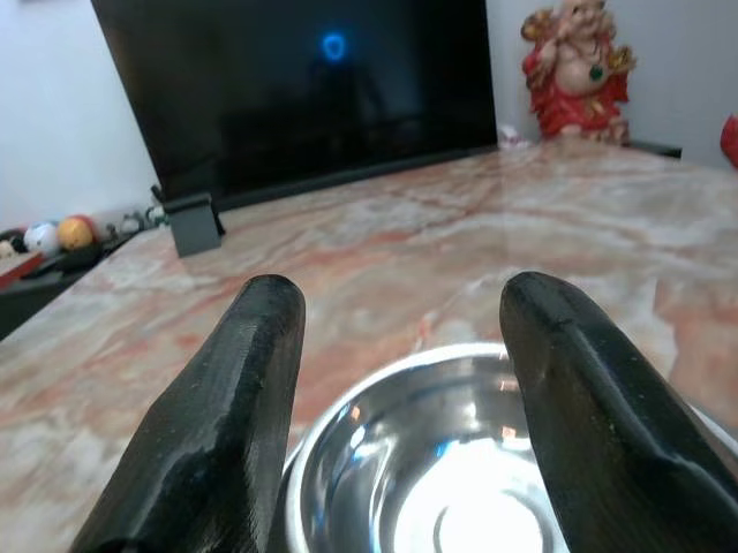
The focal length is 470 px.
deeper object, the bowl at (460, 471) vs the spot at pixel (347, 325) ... spot at pixel (347, 325)
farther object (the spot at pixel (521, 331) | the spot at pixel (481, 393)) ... spot at pixel (481, 393)
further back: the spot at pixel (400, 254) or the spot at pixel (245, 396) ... spot at pixel (400, 254)
